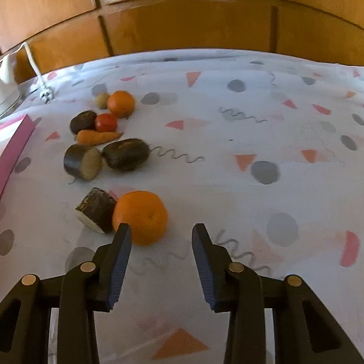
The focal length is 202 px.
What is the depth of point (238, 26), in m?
0.329
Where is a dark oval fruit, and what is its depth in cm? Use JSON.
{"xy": [127, 154], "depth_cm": 19.2}
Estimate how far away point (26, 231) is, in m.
0.169
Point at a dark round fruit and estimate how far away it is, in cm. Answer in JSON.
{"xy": [82, 121], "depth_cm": 25.3}
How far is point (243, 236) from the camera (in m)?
0.144
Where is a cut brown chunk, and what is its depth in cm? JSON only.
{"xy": [97, 214], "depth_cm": 14.5}
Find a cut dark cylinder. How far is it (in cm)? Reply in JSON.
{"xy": [82, 162], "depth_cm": 18.5}
